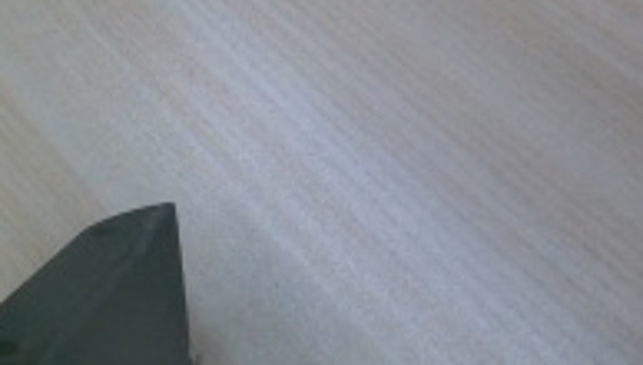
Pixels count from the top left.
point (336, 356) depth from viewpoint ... 0.101 m
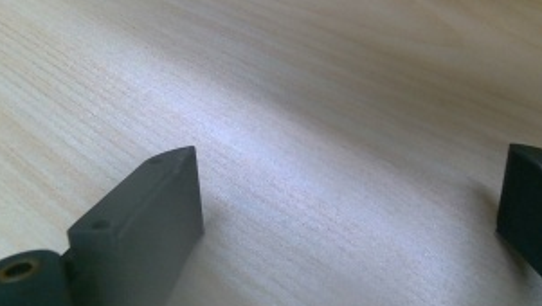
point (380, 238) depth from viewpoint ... 0.099 m
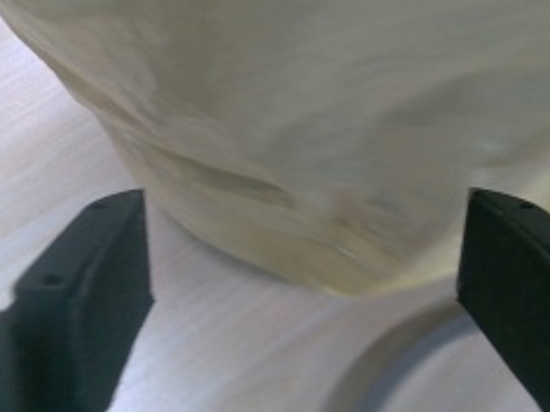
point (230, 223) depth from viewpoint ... 0.186 m
